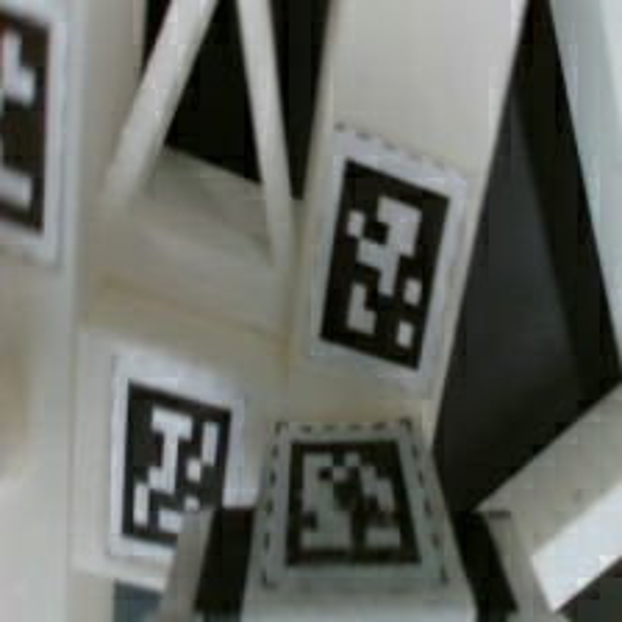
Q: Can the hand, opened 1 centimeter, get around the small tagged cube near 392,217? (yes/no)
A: No
